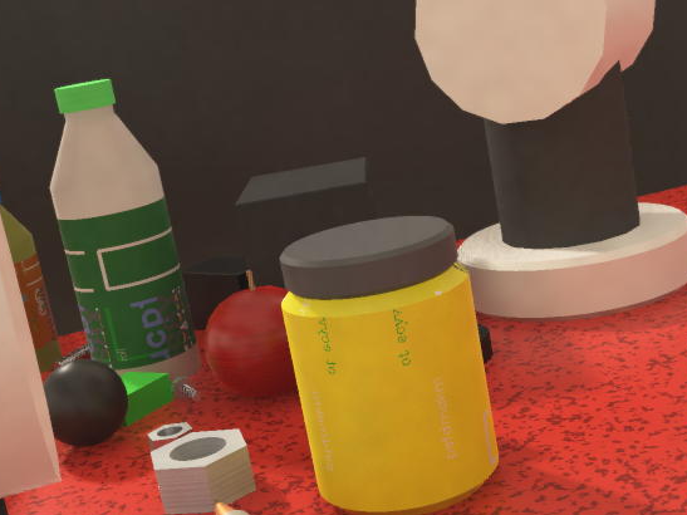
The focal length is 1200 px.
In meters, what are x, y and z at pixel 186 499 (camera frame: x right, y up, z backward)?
(-0.064, -0.099, -0.495)

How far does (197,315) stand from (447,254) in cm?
35.7

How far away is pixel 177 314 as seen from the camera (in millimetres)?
676

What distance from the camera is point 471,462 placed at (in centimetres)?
45.2

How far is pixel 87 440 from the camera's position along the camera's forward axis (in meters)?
0.59

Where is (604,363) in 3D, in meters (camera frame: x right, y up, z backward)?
(0.126, -0.051, -0.576)

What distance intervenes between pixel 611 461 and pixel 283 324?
0.637ft

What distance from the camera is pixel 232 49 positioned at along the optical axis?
107.1 cm

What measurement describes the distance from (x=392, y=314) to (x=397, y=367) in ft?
0.07

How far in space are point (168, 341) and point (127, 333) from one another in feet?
0.08

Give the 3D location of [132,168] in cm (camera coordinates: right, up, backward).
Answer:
(-11.3, 4.7, -65.4)

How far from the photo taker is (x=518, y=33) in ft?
2.06

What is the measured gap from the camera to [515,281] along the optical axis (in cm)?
65.7

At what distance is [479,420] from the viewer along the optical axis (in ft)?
1.49

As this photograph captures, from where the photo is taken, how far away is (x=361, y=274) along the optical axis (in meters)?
0.43

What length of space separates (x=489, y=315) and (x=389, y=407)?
255mm

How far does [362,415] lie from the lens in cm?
44.0
